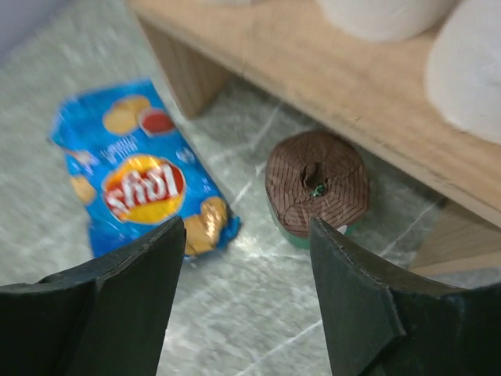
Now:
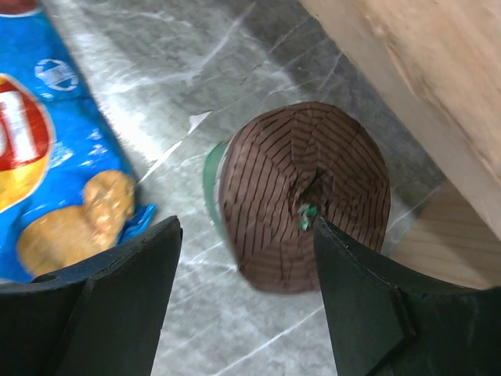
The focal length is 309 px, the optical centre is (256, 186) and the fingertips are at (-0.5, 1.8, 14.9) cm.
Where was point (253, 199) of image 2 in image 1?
[281, 182]
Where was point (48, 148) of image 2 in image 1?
[183, 188]
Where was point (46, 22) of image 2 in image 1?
[178, 133]
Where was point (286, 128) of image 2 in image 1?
[293, 145]
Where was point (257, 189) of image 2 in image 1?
[282, 177]
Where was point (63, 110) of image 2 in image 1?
[188, 170]
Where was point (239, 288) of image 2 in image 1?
[302, 272]
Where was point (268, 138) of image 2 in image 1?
[284, 151]
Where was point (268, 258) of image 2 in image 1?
[293, 211]
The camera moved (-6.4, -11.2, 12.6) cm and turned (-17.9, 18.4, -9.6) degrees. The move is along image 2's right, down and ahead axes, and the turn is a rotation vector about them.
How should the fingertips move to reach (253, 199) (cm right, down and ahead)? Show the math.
Same point in image 1: (281, 182)
Lens distortion: small
Corrected for the turn = (281, 182) rotated by (17.9, -18.4, 9.6) degrees = (188, 76)
Parallax in y = 76 - 199 = -123 px
Pixels from centre = 76 - 186 = -110 px
Depth = (focal length * move down - pixels from centre * move ahead) / parallax = (309 * (-11.2) - (-110) * 12.6) / (-123) = (-3460.8 - (-1386)) / (-123) = -2074.8 / (-123) = 16.9 cm
Right of the camera = (x - centre x) * depth / focal length = (253 - 256) * 16.9 / 309 = -0.2 cm
Down from the camera = (y - centre y) * depth / focal length = (199 - 186) * 16.9 / 309 = 0.7 cm
From the fingertips = (right, down, depth) - fingertips = (-0.2, 0.7, 16.9) - (-0.5, 1.8, 14.9) = (0.3, -1.1, 2.0) cm
Between the fingers? no
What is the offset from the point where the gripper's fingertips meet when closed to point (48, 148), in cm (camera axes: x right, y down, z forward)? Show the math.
Same point in image 1: (183, 188)
Lens distortion: small
Corrected for the turn = (183, 188) rotated by (17.9, -18.4, 9.6) degrees = (66, 56)
Parallax in y = 56 - 148 = -92 px
Pixels from centre = 56 - 186 = -130 px
Depth = (focal length * move down - pixels from centre * move ahead) / parallax = (309 * (-11.2) - (-130) * 12.6) / (-92) = (-3460.8 - (-1638)) / (-92) = -1822.8 / (-92) = 19.8 cm
Right of the camera ≈ -13.5 cm
Down from the camera ≈ -2.5 cm
From the fingertips = (right, down, depth) - fingertips = (-13.5, -2.5, 19.8) - (-0.5, 1.8, 14.9) = (-13.0, -4.3, 4.9) cm
Between the fingers? no
